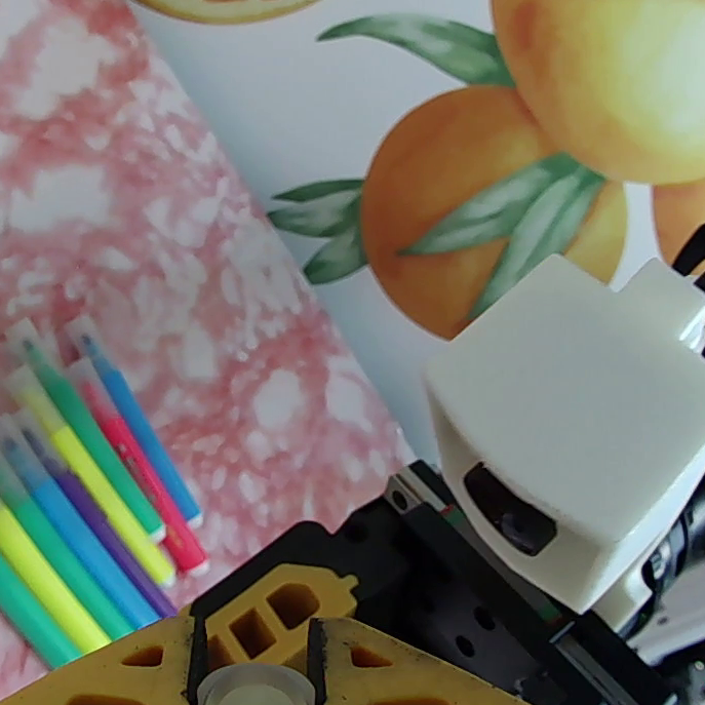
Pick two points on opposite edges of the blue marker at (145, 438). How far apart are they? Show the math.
Actual size ≈ 13.2 cm
Opposite edges: (76, 320), (197, 526)
Apparent size = √((197 - 76)² + (526 - 320)²) = 239 px
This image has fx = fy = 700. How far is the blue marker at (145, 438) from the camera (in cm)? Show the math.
Distance = focal length · actual size / apparent size = 700 · 13.2 / 239 = 38.7 cm
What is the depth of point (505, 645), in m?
0.129
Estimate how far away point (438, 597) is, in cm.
14.4
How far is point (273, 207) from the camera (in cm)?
70.6
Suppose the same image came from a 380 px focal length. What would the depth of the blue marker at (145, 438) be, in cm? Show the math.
Distance = focal length · actual size / apparent size = 380 · 13.2 / 239 = 21.0 cm
